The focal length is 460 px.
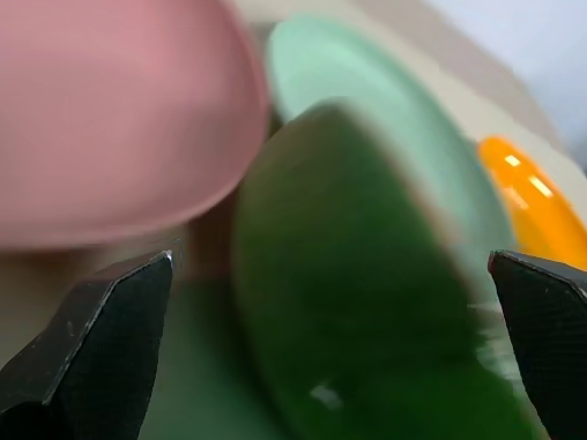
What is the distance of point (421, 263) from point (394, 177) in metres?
0.02

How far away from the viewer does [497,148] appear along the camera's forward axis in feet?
1.37

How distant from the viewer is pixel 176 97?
192mm

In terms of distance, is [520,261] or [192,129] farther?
[192,129]

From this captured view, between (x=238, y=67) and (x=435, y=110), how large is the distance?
0.629 feet

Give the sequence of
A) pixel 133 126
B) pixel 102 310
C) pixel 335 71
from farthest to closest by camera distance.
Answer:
1. pixel 335 71
2. pixel 133 126
3. pixel 102 310

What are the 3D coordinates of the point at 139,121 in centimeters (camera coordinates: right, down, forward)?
(-5.8, -3.7, 17.3)

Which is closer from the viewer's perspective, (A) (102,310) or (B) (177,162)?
(A) (102,310)

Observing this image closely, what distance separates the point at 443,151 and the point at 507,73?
599 millimetres

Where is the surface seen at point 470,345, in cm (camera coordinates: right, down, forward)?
(3.8, 2.7, 9.7)

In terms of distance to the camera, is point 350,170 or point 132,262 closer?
point 132,262

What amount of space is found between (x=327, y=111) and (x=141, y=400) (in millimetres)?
82

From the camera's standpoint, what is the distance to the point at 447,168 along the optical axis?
1.119 ft

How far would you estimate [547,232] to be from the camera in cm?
44.8

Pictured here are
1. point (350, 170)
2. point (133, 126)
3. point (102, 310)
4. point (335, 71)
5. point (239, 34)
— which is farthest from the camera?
point (335, 71)

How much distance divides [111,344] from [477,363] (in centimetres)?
7.4

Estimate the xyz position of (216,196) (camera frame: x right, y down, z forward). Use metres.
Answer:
(-0.024, -0.007, 0.145)

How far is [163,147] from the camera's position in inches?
6.76

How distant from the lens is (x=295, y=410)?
0.13 meters

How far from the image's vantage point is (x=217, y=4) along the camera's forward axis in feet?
0.72

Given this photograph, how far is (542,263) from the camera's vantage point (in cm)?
8.6

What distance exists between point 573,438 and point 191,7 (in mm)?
225

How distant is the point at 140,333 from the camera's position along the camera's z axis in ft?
0.27
